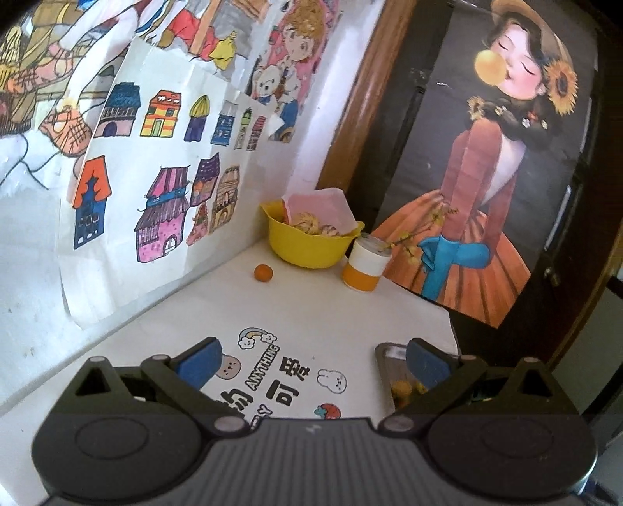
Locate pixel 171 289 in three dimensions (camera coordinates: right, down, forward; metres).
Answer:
(-0.202, 0.026, 0.378)

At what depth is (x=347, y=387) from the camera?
340 mm

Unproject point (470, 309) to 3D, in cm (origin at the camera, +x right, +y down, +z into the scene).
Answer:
(55.3, 13.6, 90.4)

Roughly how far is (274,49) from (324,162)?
0.348 m

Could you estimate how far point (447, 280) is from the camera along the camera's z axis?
894 mm

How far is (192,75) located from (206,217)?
196mm

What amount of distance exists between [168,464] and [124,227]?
26.4cm

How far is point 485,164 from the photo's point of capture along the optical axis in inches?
29.06

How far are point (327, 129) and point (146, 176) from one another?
507 mm

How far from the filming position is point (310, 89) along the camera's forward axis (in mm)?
540

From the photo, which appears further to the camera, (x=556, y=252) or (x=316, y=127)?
(x=556, y=252)

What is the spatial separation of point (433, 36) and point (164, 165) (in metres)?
0.913

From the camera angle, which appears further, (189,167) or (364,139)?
(364,139)

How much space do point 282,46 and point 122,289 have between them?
1.335 ft

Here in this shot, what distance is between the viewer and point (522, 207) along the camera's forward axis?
2.440ft

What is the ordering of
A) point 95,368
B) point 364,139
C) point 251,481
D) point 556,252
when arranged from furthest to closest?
point 556,252
point 364,139
point 95,368
point 251,481

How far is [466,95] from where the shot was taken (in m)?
0.677

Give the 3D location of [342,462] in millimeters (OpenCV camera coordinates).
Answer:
(6, 37, 47)

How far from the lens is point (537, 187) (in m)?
0.706

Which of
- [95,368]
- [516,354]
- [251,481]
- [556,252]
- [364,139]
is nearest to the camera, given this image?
[251,481]

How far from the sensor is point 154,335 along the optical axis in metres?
0.299

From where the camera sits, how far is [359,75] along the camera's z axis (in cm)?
56.4

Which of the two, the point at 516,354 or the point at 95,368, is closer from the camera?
the point at 95,368
